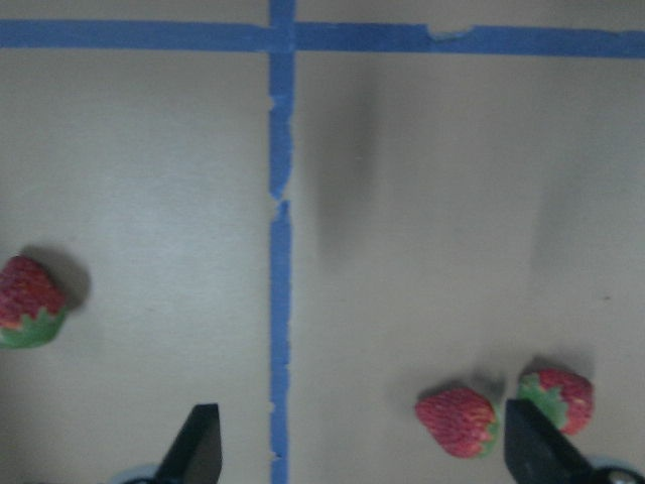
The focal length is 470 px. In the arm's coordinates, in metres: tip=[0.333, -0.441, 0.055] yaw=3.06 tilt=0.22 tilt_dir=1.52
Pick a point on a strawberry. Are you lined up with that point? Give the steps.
Strawberry: at (462, 420)
Spot straight below the gripper: (349, 322)
Offset right in the picture: about 0.051 m
Offset up in the picture: about -0.041 m
Picture right, in the arm's axes = (cos(yaw), sin(yaw)) = (cos(3.06), sin(3.06)) = (-0.997, 0.082)
Picture up, in the arm's axes = (-sin(yaw), cos(yaw)) = (-0.082, -0.997)
Move = offset right * picture right + offset up * picture up = 0.051 * (-0.997, 0.082) + (-0.041) * (-0.082, -0.997) = (-0.047, 0.045) m
Target = tip + move = (0.333, -0.441) + (-0.047, 0.045) = (0.286, -0.396) m
Distance to move = sqrt((-0.047)^2 + 0.045^2) = 0.065 m
Lined up (within 0.02 m)? 0.065 >= 0.02, so no
